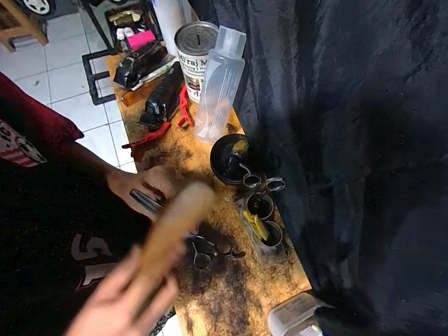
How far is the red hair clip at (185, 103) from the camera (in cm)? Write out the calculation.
Edge pixels: (184, 85), (182, 125)
Actual size ≈ 9.4 cm
Apparent size = √((184 − 182)² + (125 − 85)²) = 40 px
Focal length ≈ 190 px
Distance = focal length × actual size / apparent size = 190 × 9.4 / 40 = 44.6 cm
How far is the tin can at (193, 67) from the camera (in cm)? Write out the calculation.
Edge pixels: (211, 23), (190, 99)
Actual size ≈ 16.6 cm
Apparent size = √((211 − 190)² + (99 − 23)²) = 79 px
Distance = focal length × actual size / apparent size = 190 × 16.6 / 79 = 39.9 cm
